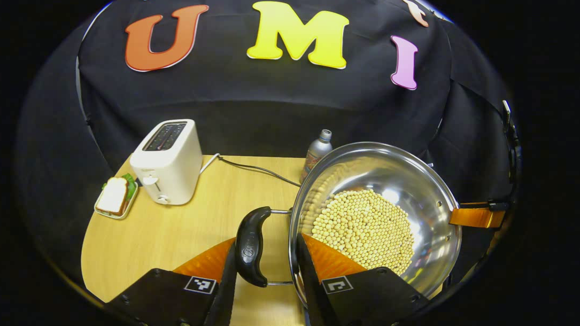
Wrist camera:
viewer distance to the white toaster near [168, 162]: 0.27 meters
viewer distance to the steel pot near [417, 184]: 0.21 meters
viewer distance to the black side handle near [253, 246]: 0.11 meters
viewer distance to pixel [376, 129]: 0.73 meters
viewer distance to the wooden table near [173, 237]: 0.27 meters
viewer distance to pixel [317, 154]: 0.40 meters
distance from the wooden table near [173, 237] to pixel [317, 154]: 0.39 meters
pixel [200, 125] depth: 0.54 meters
